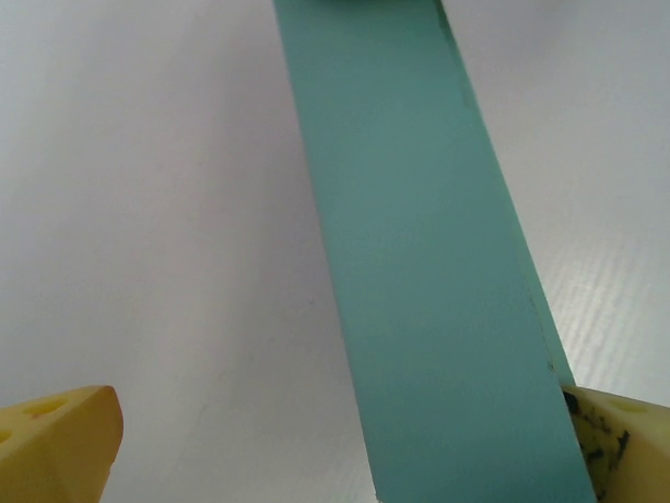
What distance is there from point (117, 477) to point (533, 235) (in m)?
0.22

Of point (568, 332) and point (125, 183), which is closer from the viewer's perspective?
point (568, 332)

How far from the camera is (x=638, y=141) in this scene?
0.21m

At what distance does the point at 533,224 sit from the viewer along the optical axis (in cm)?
20.4

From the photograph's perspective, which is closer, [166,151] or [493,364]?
[493,364]

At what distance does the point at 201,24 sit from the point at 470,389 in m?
0.24

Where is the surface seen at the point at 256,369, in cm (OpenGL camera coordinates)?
(-3.6, -5.3, -19.3)

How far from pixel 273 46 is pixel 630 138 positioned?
190mm

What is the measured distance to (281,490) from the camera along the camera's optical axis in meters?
0.18

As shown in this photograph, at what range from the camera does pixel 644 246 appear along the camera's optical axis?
0.654 ft

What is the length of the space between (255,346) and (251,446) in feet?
0.14

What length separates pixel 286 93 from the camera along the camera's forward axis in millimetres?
226

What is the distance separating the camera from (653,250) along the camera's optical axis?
0.20 metres

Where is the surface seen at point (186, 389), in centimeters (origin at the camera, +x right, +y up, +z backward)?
(-6.7, -6.2, -19.2)

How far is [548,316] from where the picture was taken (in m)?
0.19

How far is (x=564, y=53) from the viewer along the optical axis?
22.5cm

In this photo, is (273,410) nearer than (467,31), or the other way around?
(273,410)
